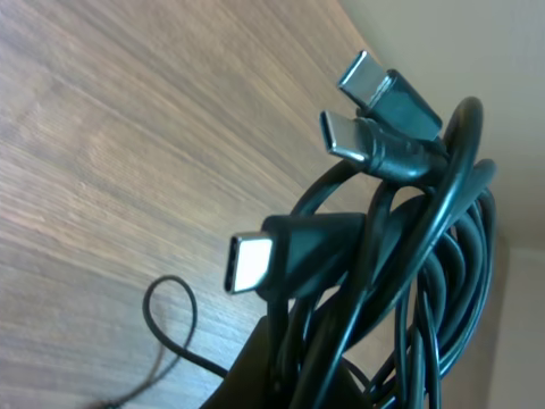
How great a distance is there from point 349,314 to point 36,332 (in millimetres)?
242

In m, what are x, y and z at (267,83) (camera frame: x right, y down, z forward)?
(-0.005, -0.120, 0.366)

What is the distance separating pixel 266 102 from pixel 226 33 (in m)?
0.072

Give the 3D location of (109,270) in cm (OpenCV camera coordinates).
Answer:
(-11.6, 4.7, 26.8)

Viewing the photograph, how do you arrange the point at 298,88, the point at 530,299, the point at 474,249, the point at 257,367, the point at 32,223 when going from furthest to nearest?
the point at 530,299 → the point at 298,88 → the point at 32,223 → the point at 474,249 → the point at 257,367

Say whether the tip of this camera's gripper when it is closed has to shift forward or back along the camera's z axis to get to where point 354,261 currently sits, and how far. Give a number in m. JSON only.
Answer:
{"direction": "back", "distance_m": 0.020}

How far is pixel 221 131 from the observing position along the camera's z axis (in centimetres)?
33.1

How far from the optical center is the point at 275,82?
37.3 centimetres

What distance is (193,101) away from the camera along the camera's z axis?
1.027 ft

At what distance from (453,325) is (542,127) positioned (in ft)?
1.817

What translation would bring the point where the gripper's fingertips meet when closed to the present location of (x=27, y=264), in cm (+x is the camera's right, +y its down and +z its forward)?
(-15.6, 0.3, 14.1)

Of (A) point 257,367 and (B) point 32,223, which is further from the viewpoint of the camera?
(B) point 32,223

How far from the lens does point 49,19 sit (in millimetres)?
245

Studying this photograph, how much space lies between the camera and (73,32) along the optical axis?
0.835ft

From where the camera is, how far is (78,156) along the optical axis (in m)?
0.256

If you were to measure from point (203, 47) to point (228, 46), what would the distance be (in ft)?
0.089

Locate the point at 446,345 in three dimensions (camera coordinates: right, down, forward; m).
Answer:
(0.054, 0.044, 0.111)

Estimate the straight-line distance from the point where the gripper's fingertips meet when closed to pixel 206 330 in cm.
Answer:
24.2

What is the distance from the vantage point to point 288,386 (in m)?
0.069

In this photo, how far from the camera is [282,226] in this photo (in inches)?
2.78

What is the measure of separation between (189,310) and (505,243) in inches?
32.53

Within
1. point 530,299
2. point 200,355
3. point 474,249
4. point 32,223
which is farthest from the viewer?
point 530,299

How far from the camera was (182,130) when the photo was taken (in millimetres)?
306

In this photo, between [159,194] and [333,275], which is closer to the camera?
[333,275]

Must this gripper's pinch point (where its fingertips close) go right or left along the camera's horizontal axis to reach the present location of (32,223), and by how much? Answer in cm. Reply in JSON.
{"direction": "left", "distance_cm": 15.5}

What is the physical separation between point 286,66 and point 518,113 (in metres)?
0.362

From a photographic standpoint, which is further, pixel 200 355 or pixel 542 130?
pixel 542 130
